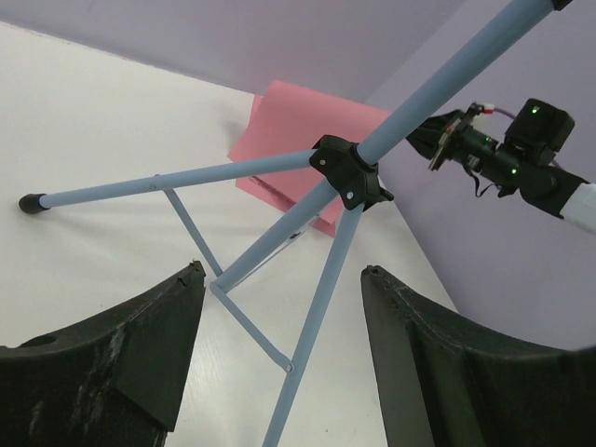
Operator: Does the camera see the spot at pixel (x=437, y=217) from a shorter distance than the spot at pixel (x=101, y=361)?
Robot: No.
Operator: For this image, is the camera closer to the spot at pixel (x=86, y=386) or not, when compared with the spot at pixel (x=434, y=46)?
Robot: Yes.
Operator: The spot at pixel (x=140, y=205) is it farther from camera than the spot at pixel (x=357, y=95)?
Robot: No.
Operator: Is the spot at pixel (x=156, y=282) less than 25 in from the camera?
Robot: Yes.
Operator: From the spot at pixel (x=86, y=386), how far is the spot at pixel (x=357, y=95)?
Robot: Approx. 38.1 in.
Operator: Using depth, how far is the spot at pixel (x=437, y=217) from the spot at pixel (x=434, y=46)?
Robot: Approx. 15.9 in.
